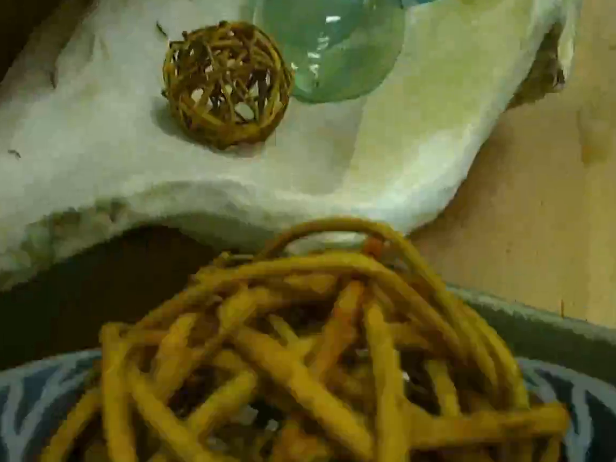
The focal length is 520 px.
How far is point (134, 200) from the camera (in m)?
0.160
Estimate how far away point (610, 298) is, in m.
0.254
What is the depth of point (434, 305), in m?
0.091
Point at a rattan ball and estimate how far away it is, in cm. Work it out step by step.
Location: (230, 80)
Opposite edges: (168, 104), (288, 67)
Apparent span = sqrt((288 - 168)^2 + (104 - 67)^2) = 126 px
True span: about 7.5 cm
Depth = focal length * true span / apparent span = 520 * 7.5 / 126 = 31.0 cm
